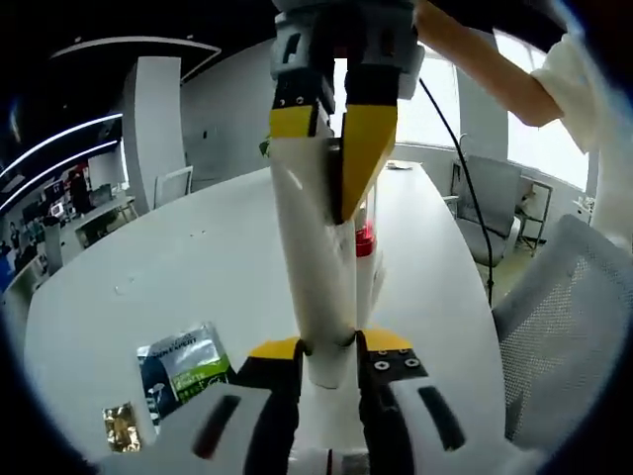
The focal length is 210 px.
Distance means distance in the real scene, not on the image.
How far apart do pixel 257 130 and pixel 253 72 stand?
88.3 centimetres

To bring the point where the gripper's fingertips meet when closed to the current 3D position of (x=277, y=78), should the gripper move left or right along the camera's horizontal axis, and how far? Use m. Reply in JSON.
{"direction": "left", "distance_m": 0.019}

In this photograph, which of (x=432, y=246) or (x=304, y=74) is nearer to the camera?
(x=304, y=74)

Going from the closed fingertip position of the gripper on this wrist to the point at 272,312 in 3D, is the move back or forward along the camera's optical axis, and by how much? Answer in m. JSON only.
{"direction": "forward", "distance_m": 0.113}

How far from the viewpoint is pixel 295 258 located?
74 millimetres

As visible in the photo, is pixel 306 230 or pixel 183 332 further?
pixel 183 332

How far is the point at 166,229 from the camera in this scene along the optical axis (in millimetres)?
514

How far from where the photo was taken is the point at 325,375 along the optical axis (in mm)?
109

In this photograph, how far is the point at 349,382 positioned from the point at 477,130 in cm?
249.8

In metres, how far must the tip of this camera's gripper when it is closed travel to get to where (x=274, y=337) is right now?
0.107

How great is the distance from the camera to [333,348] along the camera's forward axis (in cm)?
9.7

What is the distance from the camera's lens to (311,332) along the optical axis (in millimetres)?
92

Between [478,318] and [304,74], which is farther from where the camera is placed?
[478,318]

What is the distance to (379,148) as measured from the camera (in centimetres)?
6.9

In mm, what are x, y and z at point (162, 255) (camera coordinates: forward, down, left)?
(371, 43, 355)

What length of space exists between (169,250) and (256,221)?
0.234 meters

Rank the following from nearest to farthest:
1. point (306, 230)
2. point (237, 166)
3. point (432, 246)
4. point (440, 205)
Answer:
point (306, 230) → point (432, 246) → point (440, 205) → point (237, 166)

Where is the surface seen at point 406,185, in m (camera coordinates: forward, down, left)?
(0.790, -0.211, -0.352)

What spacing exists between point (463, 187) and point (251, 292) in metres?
1.548

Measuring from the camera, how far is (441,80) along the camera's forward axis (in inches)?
58.82

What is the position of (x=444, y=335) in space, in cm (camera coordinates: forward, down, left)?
(18.1, 10.9, -13.6)

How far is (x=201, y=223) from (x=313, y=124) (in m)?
0.566

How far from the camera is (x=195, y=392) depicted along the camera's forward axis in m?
0.128

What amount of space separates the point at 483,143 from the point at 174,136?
12.321ft

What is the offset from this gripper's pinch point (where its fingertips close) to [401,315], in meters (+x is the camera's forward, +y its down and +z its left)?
(0.096, 0.041, -0.097)

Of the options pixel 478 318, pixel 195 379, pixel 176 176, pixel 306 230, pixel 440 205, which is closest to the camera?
pixel 306 230

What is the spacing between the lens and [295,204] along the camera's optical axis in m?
0.065
